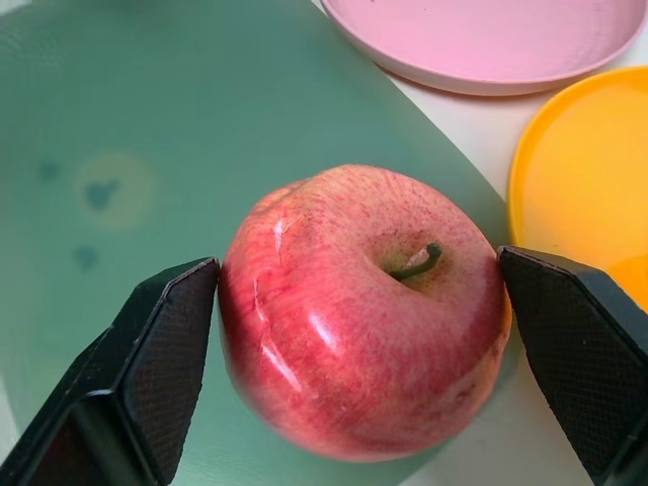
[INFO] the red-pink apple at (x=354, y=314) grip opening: 6.6 centimeters
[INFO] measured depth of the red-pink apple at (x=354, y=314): 7.8 centimeters
